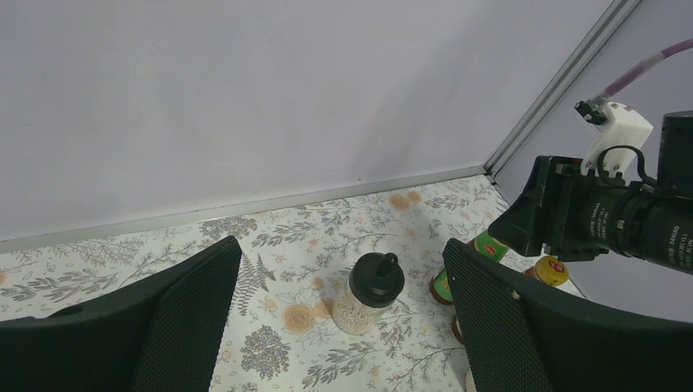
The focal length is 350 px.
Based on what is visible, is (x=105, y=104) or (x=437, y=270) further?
(x=437, y=270)

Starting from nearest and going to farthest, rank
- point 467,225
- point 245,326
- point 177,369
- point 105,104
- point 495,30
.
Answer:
point 177,369, point 105,104, point 245,326, point 495,30, point 467,225

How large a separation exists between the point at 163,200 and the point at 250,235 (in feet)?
0.42

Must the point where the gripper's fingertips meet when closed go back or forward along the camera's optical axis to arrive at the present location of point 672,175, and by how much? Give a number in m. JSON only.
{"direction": "forward", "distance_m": 0.100}

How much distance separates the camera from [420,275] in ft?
1.84

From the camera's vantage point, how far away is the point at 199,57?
0.36m

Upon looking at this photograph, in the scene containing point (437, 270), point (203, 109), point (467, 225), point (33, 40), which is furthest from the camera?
point (467, 225)

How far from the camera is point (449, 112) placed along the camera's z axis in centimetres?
61.2

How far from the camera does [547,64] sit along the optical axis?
24.48 inches

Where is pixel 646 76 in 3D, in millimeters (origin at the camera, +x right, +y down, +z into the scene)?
(483, -200, 563)

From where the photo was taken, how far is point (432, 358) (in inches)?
18.78

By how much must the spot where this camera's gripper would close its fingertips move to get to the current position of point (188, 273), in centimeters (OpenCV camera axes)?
(-4.3, 0.2, -5.0)

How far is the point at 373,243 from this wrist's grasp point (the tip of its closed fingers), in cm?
43.3

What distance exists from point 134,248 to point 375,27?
0.42 meters

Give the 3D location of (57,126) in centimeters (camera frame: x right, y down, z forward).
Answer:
(-29.6, -7.4, 35.3)

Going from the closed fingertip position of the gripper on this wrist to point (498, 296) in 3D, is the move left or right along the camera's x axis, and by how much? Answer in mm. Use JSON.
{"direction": "right", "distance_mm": 44}

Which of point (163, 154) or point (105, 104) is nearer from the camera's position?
point (105, 104)

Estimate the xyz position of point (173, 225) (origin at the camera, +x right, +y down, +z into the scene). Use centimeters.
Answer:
(-25.0, 3.7, 50.1)

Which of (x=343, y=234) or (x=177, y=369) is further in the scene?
(x=343, y=234)

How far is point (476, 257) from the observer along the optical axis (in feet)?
0.38

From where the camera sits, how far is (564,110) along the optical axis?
680 mm

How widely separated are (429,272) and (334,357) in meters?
0.21

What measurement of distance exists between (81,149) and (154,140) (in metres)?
0.07

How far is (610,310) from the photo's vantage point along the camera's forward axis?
0.08m

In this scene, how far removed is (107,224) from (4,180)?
0.396ft

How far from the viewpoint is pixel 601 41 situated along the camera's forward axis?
595 millimetres

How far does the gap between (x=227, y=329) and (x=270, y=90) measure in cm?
29.7
